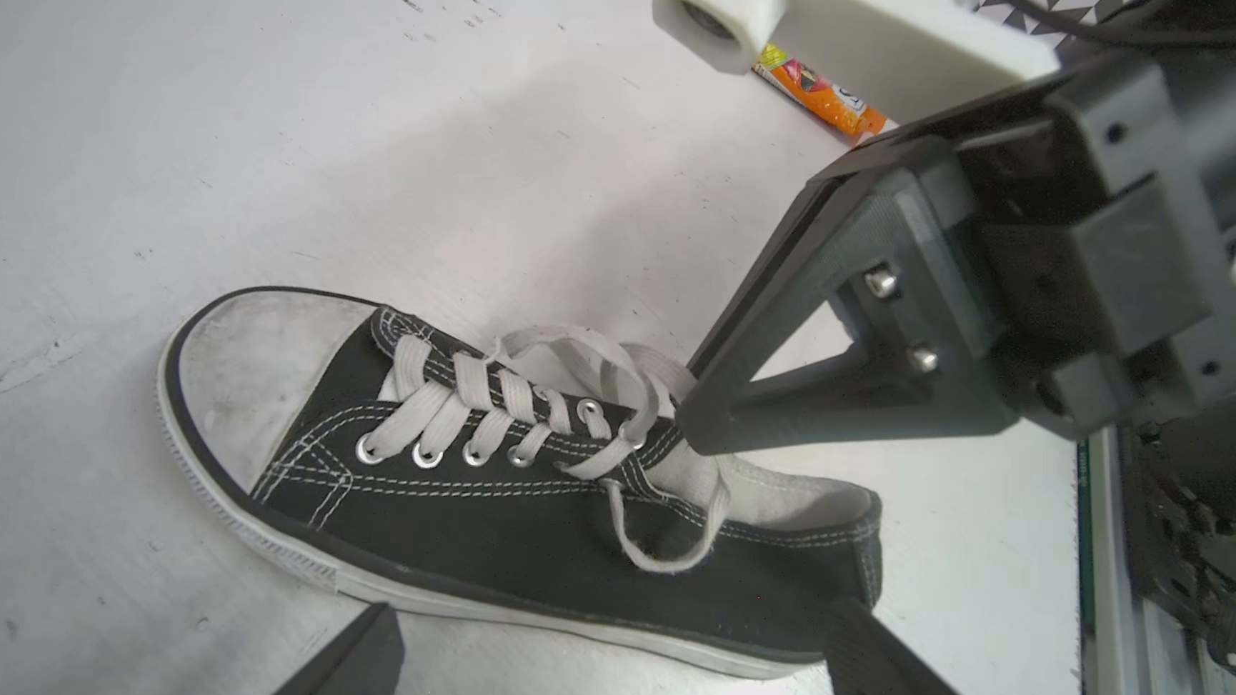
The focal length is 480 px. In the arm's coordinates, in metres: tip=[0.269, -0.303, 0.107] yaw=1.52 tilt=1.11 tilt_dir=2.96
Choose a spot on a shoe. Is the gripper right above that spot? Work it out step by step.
Shoe: pixel (494, 532)
Where the gripper would land: (517, 647)
Offset right in the image: about -0.013 m
Offset up in the image: about 0.029 m
Image right, in the arm's axes = (cos(yaw), sin(yaw)) = (cos(1.52), sin(1.52)) = (0.051, 0.999)
Image up, in the arm's axes = (-sin(yaw), cos(yaw)) = (-0.999, 0.051)
Move = offset right * image right + offset up * image up = -0.013 * (0.051, 0.999) + 0.029 * (-0.999, 0.051) = (-0.030, -0.012) m
Target = tip + move = (0.269, -0.303) + (-0.030, -0.012) = (0.239, -0.315) m
Length of the move = sqrt((-0.030)^2 + (-0.012)^2) = 0.032 m
Lined up (within 0.02 m)? 0.032 >= 0.02, so no
